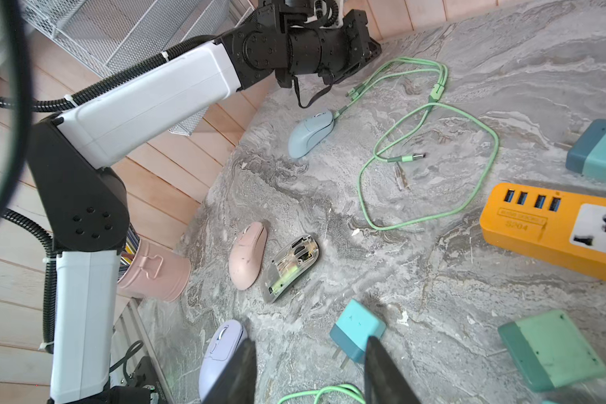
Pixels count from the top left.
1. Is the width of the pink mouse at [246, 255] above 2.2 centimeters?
Yes
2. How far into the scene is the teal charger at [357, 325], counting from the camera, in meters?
0.273 meters
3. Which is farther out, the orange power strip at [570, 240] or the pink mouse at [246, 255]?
The pink mouse
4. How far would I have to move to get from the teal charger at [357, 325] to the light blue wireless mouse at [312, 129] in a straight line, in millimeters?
333 millimeters
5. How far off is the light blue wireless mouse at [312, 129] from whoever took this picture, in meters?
0.495 meters
